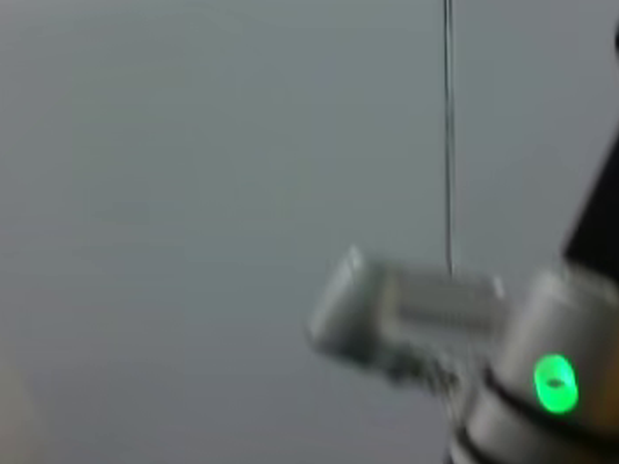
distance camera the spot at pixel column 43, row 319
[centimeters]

72.3 cm or so.

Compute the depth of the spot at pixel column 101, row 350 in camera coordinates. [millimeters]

It's roughly 722 mm from the lens.

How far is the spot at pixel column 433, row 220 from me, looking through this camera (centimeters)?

About 76.0 cm from the camera.

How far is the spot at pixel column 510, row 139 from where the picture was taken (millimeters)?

That's 775 mm.

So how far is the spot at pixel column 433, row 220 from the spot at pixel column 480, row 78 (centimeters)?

Straight line: 11.4 cm.

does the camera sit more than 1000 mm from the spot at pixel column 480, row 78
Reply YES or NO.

NO

